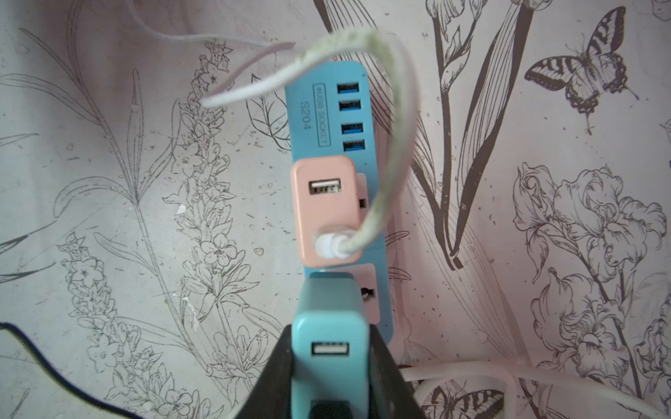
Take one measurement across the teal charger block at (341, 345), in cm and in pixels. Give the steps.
Real size ≈ 2.4 cm
Edge pixels: (292, 345), (369, 346)
Size in the image = √((369 − 292)² + (346 − 345)²) = 77 px
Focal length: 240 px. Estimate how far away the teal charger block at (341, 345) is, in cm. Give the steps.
Distance from the camera = focal length × real size / size in the image = 240 × 2.4 / 77 = 7.5 cm
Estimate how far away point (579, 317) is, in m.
0.182
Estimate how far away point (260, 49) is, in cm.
16.2
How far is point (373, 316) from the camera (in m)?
0.118
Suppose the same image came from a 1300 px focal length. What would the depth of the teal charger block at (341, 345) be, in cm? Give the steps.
Distance from the camera = focal length × real size / size in the image = 1300 × 2.4 / 77 = 40.5 cm
